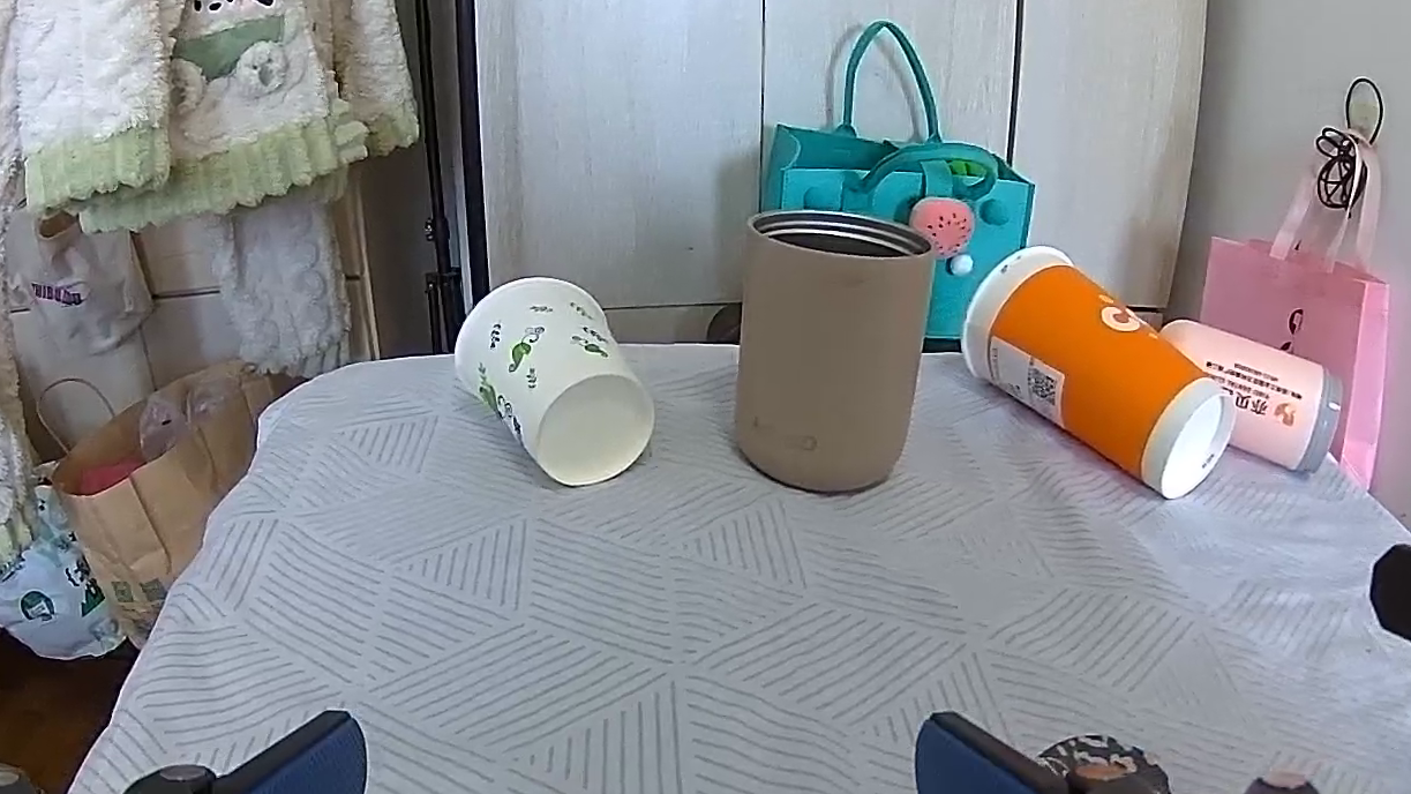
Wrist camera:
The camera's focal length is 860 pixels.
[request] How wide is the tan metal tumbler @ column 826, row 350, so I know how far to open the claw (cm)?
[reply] 7.3 cm
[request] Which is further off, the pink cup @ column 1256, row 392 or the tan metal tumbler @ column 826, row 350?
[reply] the pink cup
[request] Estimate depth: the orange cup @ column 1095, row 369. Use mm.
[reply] 362 mm
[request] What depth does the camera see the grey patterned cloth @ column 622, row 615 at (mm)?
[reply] 287 mm
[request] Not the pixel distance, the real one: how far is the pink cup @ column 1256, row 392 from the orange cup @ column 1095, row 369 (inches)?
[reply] 4.5 in
